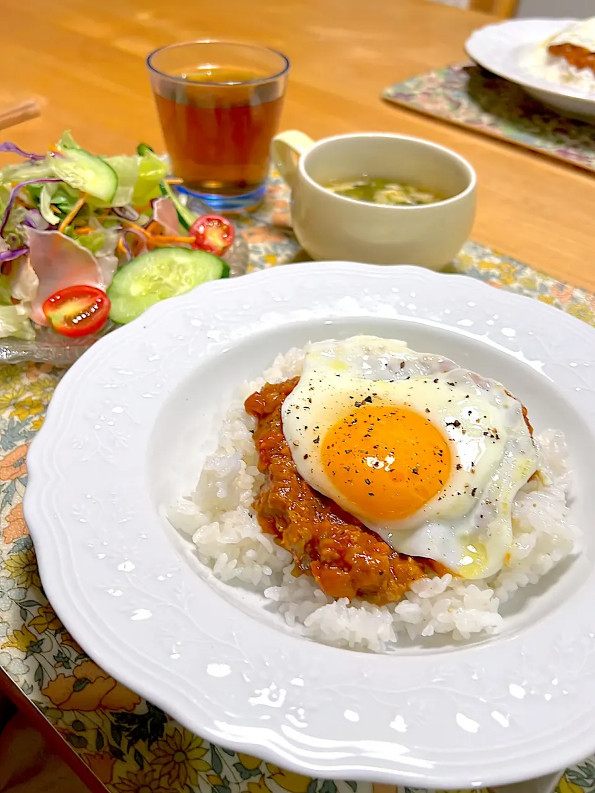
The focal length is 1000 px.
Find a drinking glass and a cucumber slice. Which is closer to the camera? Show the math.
Drinking glass: pixel (220, 116), depth ≈ 56.4 cm
Cucumber slice: pixel (159, 279), depth ≈ 50.7 cm
Comparison: 50.7 < 56.4
Answer: cucumber slice
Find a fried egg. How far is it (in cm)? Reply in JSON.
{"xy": [413, 448], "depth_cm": 40.9}
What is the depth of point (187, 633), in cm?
35.1
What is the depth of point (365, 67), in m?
0.776
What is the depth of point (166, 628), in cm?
35.1
